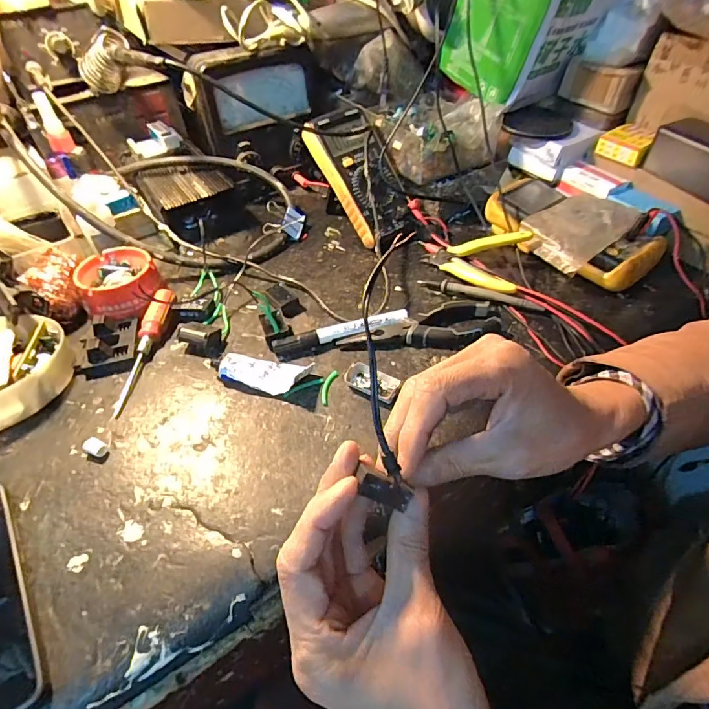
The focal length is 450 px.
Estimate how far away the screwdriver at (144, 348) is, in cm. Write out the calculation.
Edges: (173, 292), (111, 416)
Actual size parallel to the image plane ≈ 13.6 cm
Apparent size = √((173 − 111)² + (416 − 292)²) = 139 px
Distance = focal length × actual size / apparent size = 450 × 13.6 / 139 = 44.0 cm
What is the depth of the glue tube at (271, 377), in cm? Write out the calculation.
Edges: (219, 362), (308, 374)
Actual size parallel to the image plane ≈ 8.1 cm
Apparent size = √((308 − 219)² + (374 − 362)²) = 90 px
Distance = focal length × actual size / apparent size = 450 × 8.1 / 90 = 40.5 cm
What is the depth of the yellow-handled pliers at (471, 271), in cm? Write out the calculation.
Edges: (429, 262), (532, 234)
Actual size parallel to the image plane ≈ 12.1 cm
Apparent size = √((532 − 429)² + (262 − 234)²) = 107 px
Distance = focal length × actual size / apparent size = 450 × 12.1 / 107 = 50.9 cm
